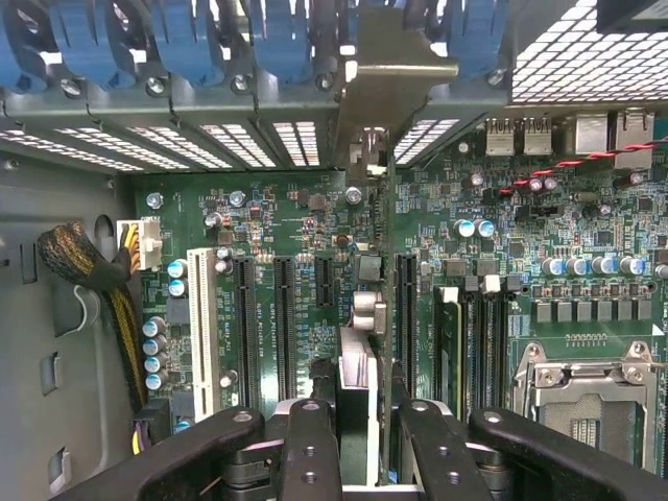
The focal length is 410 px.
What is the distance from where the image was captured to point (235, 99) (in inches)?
3.86

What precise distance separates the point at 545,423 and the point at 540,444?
0.146 metres

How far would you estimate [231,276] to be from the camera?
207 millimetres

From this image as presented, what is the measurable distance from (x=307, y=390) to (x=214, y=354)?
0.051 meters

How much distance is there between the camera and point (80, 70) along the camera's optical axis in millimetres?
87

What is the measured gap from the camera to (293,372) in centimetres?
21.2

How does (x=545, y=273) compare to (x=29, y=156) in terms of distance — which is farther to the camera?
(x=545, y=273)

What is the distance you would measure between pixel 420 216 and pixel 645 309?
12.3 centimetres

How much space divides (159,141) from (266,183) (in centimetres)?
7.8

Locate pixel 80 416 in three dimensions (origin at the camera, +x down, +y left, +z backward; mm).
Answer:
(68, 106, -171)

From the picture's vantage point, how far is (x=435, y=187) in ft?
0.681

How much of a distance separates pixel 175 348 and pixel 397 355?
114 mm

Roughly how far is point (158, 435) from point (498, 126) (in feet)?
0.724

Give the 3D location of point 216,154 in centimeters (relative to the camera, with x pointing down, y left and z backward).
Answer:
(-3.9, 4.5, -15.9)

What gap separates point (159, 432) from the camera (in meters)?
0.201

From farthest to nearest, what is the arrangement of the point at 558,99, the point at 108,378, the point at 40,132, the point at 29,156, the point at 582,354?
the point at 582,354 > the point at 108,378 > the point at 558,99 > the point at 29,156 > the point at 40,132

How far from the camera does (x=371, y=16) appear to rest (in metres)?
0.081

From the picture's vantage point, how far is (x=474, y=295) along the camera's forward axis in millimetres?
197

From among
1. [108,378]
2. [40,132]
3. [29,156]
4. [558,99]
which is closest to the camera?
[40,132]

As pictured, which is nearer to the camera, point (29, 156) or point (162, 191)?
point (29, 156)

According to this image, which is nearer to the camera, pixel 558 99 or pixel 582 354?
pixel 558 99

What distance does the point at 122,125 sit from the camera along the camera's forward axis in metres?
0.110

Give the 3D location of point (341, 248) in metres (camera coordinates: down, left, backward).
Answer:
(-0.003, -0.005, -0.209)
